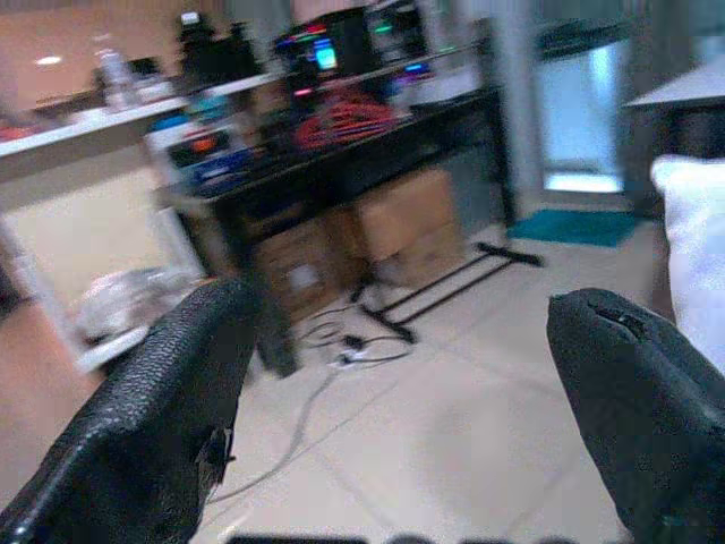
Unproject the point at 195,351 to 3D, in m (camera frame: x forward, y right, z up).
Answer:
(0.068, -0.026, -0.012)

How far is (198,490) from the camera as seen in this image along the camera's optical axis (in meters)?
0.072

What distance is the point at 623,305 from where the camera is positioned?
0.083 meters

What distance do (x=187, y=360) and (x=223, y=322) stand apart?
0.042 ft

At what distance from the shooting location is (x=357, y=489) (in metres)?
1.091

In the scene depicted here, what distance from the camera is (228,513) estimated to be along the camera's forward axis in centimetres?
112.9

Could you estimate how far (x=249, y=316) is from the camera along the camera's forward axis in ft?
0.309

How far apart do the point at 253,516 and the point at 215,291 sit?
119.1 cm

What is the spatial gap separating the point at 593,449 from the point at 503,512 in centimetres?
100.8

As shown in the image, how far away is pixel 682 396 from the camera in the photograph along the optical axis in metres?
0.064

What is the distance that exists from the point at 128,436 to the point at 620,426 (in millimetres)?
75

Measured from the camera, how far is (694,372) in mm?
67

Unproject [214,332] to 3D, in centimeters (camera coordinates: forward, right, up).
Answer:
(7.4, -2.5, -1.0)

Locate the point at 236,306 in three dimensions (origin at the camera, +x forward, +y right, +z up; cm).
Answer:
(8.6, -2.5, -0.6)

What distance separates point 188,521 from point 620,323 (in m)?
0.077

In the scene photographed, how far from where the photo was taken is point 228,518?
1116 mm

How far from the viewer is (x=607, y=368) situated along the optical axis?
7.9 centimetres

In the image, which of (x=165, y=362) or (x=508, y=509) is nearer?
(x=165, y=362)

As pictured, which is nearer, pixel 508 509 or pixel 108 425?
pixel 108 425

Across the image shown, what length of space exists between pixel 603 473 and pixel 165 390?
7.8cm
